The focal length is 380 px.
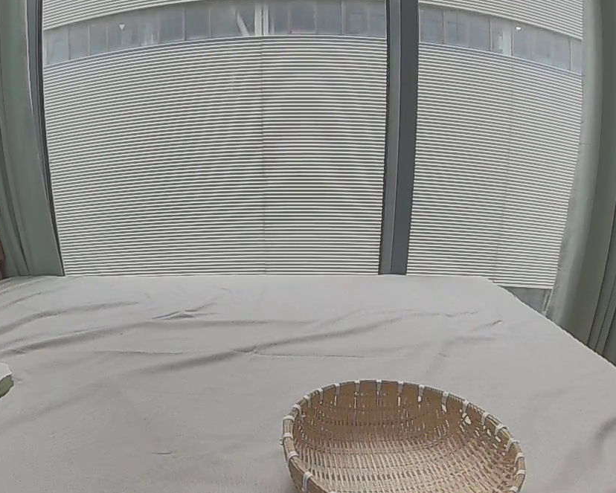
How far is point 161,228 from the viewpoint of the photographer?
4.949 ft

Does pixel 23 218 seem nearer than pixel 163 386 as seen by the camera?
No

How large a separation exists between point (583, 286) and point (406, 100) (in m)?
0.991

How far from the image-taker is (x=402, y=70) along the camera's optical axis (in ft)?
4.455

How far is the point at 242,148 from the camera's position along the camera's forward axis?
1491 mm

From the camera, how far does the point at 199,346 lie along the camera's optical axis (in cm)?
77.4

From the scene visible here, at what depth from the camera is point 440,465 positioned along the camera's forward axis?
0.437m

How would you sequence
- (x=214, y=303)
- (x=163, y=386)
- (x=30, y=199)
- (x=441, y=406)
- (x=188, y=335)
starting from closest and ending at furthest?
(x=441, y=406), (x=163, y=386), (x=188, y=335), (x=214, y=303), (x=30, y=199)

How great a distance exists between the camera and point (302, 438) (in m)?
0.433

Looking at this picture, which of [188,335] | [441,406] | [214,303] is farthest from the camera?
[214,303]

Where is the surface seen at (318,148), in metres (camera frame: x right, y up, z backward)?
(0.040, 0.378, -1.512)

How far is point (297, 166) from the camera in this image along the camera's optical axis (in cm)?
151.7

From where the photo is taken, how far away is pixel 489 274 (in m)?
1.490

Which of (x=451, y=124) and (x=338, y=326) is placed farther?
(x=451, y=124)

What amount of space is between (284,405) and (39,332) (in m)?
0.700

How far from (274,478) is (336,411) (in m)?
0.132

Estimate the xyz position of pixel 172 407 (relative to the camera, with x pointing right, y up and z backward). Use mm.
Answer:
(-216, -248, -551)

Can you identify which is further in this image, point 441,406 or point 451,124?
point 451,124

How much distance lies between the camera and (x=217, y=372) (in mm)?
667

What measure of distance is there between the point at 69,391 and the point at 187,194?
102.8 centimetres

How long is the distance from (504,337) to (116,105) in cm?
155.3

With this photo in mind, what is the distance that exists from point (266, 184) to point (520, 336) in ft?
3.398

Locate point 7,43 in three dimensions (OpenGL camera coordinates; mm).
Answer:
(-1083, 833, -1175)
